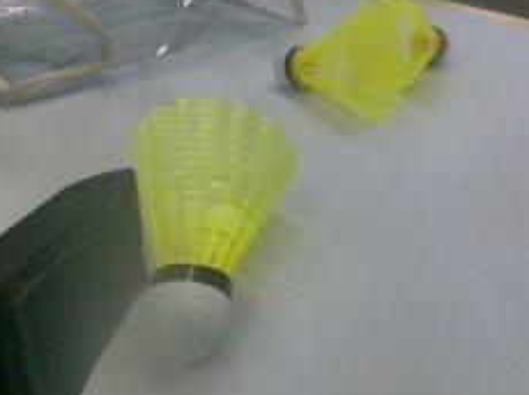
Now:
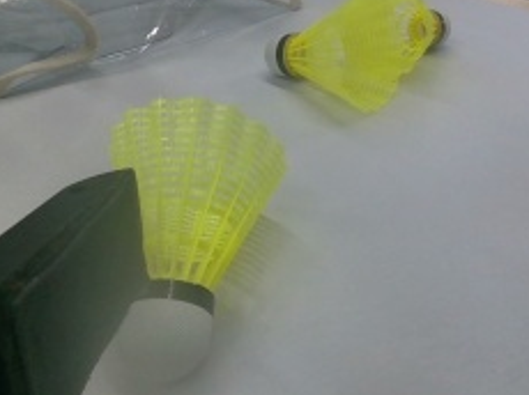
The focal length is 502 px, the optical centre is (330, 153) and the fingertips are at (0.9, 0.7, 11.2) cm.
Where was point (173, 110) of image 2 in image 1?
[195, 109]
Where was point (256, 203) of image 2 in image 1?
[270, 197]
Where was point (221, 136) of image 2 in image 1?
[240, 133]
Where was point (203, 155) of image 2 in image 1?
[223, 150]
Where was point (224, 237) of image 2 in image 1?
[241, 227]
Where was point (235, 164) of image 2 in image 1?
[252, 159]
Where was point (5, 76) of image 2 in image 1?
[24, 84]
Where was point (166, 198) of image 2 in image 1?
[188, 190]
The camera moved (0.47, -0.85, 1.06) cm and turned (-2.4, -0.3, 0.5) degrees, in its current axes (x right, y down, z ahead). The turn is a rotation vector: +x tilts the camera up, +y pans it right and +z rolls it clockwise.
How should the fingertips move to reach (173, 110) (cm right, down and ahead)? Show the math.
Match in image 1: (195, 109)
Lens distortion: small
Corrected for the turn = (195, 109) rotated by (2.4, 0.3, -0.5) degrees = (197, 89)
Disparity in x = 197 - 173 = 24 px
Pixels from centre = 197 - 330 = -133 px
Depth = (focal length * move right - pixels from centre * move ahead) / disparity = (502 * 0.47 - (-133) * 1.06) / 24 = (235.94 - (-140.98)) / 24 = 376.92 / 24 = 15.7 cm
Right of the camera = (x - centre x) * depth / focal length = (173 - 330) * 15.7 / 502 = -4.9 cm
Down from the camera = (y - centre y) * depth / focal length = (110 - 153) * 15.7 / 502 = -1.3 cm
Offset = (right, down, depth) - fingertips = (-4.9, -1.3, 15.7) - (0.9, 0.7, 11.2) = (-5.8, -2.0, 4.5) cm
Between the fingers? no
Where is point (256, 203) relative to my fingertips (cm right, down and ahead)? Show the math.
Match in image 1: (270, 197)
Lens distortion: small
Corrected for the turn = (270, 197) rotated by (2.4, 0.3, -0.5) degrees = (273, 176)
Disparity in y = 176 - 203 = -27 px
Pixels from centre = 176 - 153 = 23 px
Depth = (focal length * move down - pixels from centre * move ahead) / disparity = (502 * (-0.85) - 23 * 1.06) / (-27) = (-426.7 - 24.38) / (-27) = -451.08 / (-27) = 16.7 cm
Right of the camera = (x - centre x) * depth / focal length = (256 - 330) * 16.7 / 502 = -2.5 cm
Down from the camera = (y - centre y) * depth / focal length = (203 - 153) * 16.7 / 502 = 1.7 cm
Offset = (right, down, depth) - fingertips = (-2.5, 1.7, 16.7) - (0.9, 0.7, 11.2) = (-3.4, 1.0, 5.5) cm
Between the fingers? no
